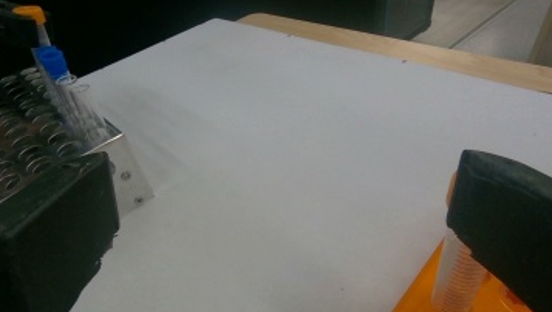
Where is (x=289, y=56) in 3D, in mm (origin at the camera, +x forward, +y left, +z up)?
(498, -20, 146)

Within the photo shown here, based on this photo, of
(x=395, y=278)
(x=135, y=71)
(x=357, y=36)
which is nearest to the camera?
(x=395, y=278)

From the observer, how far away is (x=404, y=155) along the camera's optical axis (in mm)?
313

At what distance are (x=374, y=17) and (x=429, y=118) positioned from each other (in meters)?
1.324

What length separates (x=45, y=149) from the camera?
251 millimetres

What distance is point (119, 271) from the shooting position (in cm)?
24.7

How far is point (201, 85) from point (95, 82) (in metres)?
0.185

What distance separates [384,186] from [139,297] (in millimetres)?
208

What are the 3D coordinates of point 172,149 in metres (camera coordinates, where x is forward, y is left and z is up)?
(0.358, 0.112, 0.007)

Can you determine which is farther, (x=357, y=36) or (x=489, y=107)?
(x=357, y=36)

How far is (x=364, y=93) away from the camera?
1.308 feet

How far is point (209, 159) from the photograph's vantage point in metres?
0.337

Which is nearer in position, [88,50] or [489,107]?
[489,107]

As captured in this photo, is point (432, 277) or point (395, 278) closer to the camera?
point (432, 277)

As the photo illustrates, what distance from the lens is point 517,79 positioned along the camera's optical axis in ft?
1.383

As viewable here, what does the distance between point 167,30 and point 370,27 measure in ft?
3.032

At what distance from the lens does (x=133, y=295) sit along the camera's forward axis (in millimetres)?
230

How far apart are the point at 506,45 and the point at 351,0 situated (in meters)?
1.012

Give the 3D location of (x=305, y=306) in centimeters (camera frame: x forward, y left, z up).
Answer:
(21.4, -1.9, -9.7)

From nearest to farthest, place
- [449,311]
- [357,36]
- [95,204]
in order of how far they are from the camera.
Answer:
1. [95,204]
2. [449,311]
3. [357,36]

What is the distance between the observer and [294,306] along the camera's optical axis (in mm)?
215

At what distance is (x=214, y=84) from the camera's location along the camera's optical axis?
0.459 metres

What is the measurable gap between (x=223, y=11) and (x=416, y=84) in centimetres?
92.7
